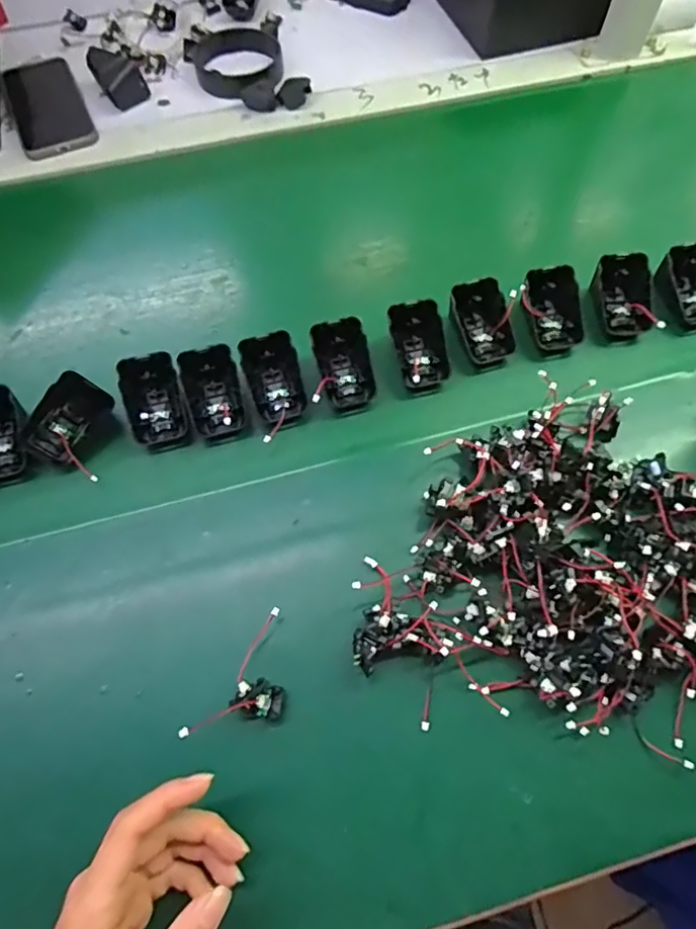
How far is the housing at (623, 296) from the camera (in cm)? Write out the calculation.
Edge pixels: (621, 254), (621, 342)
True span ≈ 7.6 cm
Span in the image = 342 - 254 = 88 px
Focal length ≈ 580 px
Distance from the camera = focal length · true span / span in the image = 580 · 7.6 / 88 = 50.1 cm
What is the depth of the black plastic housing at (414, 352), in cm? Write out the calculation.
Edge pixels: (411, 303), (428, 392)
True span ≈ 7.5 cm
Span in the image = √((428 - 411)² + (392 - 303)²) = 91 px
Distance from the camera = focal length · true span / span in the image = 580 · 7.5 / 91 = 47.8 cm
